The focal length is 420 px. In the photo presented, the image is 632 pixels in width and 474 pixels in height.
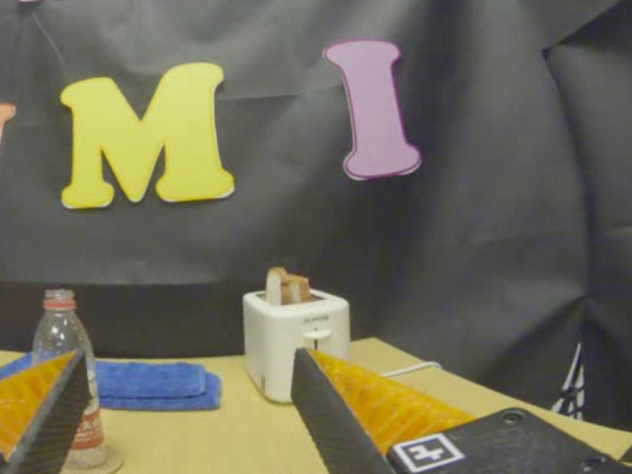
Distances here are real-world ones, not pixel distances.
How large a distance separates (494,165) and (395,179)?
22.2 cm

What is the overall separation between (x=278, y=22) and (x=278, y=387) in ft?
2.547

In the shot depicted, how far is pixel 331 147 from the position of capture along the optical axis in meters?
0.780

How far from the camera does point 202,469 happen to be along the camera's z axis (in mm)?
350

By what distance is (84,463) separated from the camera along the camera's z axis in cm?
30.1

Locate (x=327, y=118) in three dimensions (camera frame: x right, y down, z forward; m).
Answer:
(0.031, -0.254, 0.781)

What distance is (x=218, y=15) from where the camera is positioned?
0.776 m

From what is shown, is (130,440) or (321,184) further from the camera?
(321,184)

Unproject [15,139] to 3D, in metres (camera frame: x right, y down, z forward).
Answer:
(-0.621, -0.234, 0.700)

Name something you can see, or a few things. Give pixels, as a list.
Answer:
- water bottle (61,340)

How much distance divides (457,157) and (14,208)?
0.908 m

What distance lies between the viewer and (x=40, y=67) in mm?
722

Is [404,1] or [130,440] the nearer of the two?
[130,440]

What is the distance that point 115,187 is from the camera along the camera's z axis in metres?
0.733

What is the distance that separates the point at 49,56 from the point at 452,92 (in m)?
0.891

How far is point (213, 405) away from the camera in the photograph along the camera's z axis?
0.508 metres

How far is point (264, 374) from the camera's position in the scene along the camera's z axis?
548 mm
